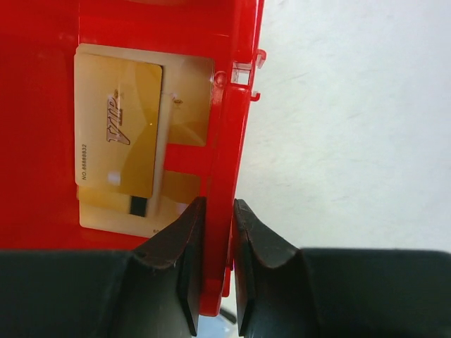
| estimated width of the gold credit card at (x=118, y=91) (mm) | 51 |
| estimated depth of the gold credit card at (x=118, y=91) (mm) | 165 |
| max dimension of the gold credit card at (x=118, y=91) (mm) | 84 |
